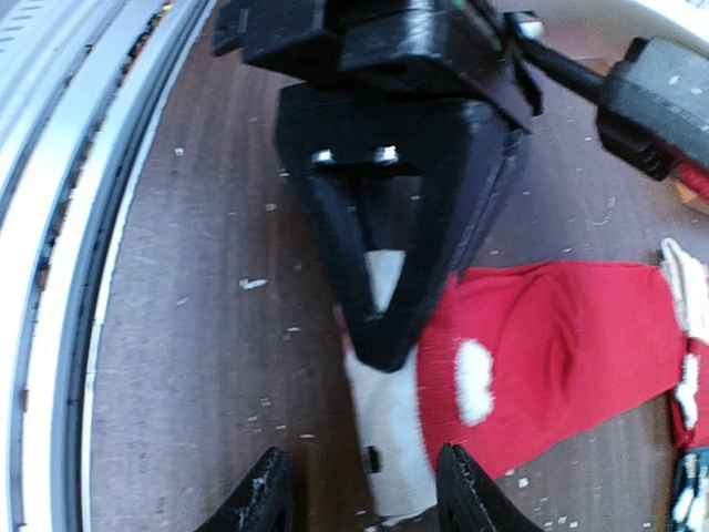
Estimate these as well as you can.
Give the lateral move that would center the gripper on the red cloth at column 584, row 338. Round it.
right by 4 inches
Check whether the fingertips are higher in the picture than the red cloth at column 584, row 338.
no
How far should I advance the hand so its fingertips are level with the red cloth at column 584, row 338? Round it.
3 inches
